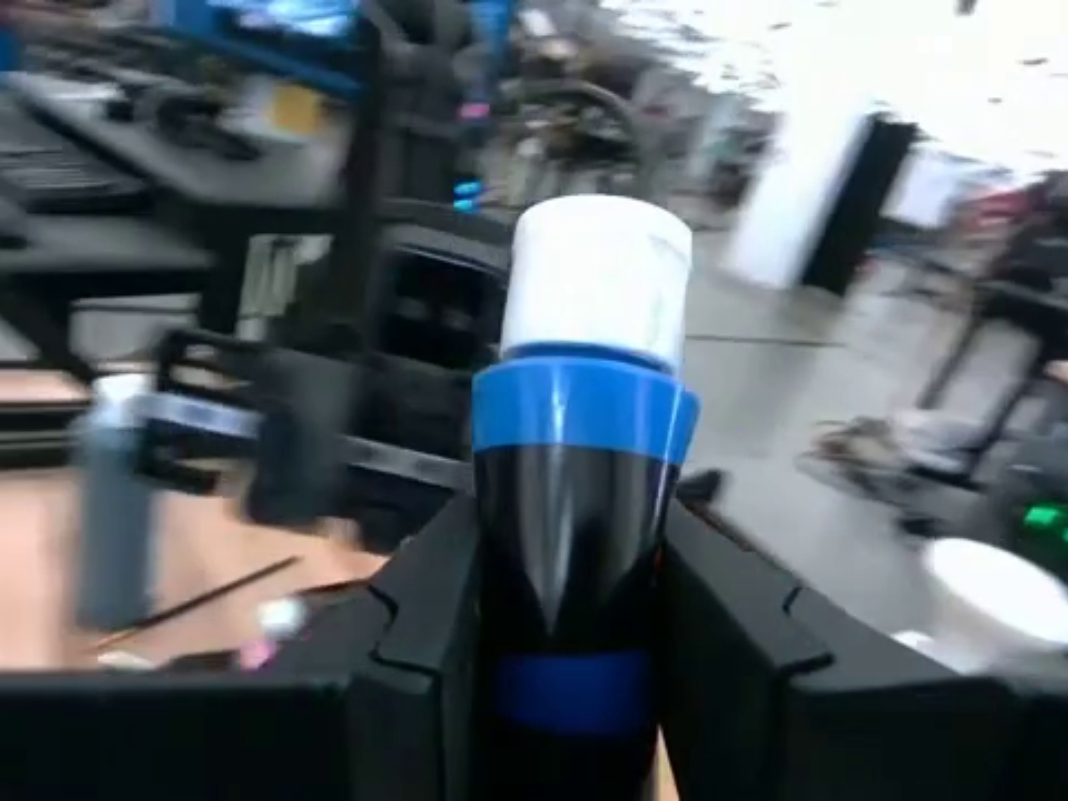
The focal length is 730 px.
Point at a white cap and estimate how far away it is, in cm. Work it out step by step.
Position in the image: (601, 274)
Endpoints: (513, 267), (686, 288)
Apparent size = sqrt((686 - 513)^2 + (288 - 267)^2) = 174 px
Real size: about 2.4 cm
Depth = focal length * real size / apparent size = 730 * 2.4 / 174 = 10.1 cm
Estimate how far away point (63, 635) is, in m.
0.431
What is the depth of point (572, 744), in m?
0.084
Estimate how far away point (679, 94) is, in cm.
530.8
